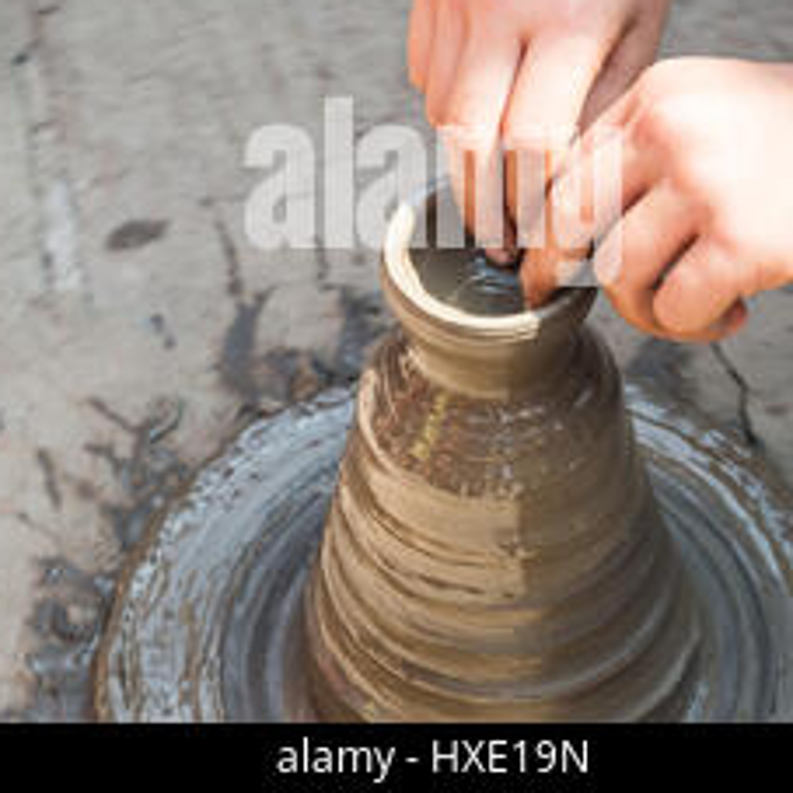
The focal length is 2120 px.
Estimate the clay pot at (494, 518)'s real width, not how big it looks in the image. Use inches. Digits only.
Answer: 4.5
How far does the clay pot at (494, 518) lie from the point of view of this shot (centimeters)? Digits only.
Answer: 71.0
